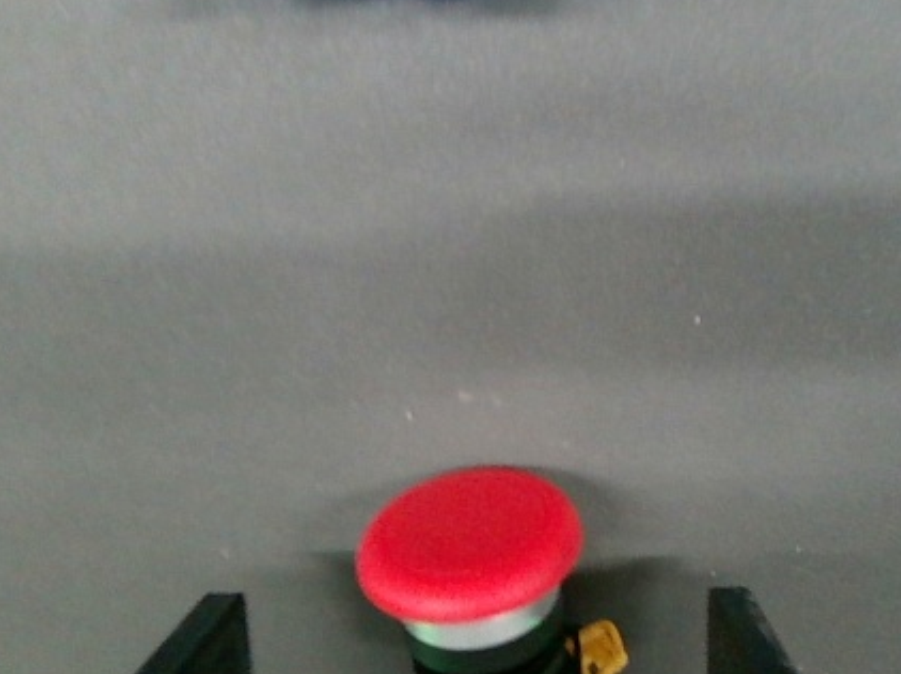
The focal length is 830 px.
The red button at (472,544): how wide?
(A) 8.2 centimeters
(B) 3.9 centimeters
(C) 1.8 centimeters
(B)

